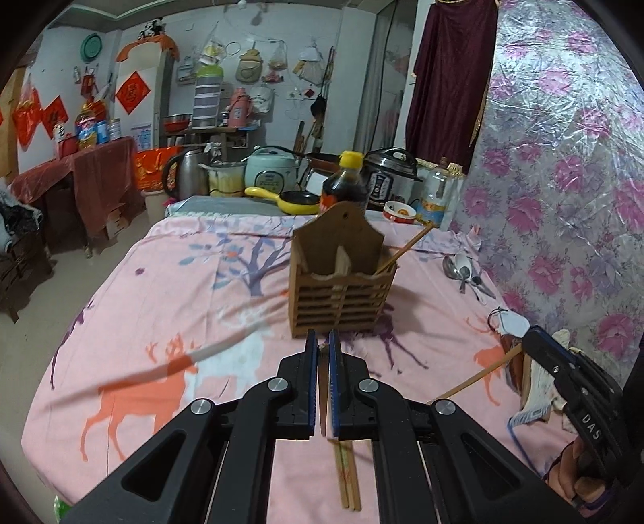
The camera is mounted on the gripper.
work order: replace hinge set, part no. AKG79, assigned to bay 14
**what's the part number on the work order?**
AKG79

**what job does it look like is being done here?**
picking up chopsticks, probably to put them in a holder

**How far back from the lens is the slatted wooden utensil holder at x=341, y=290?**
34.9 centimeters.

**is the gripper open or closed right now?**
it looks almost closed, with the jaw tips nearly together.

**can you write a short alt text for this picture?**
a gripper reaches over a table with a pink deer-print cloth, with kitchen items crowded at the back.

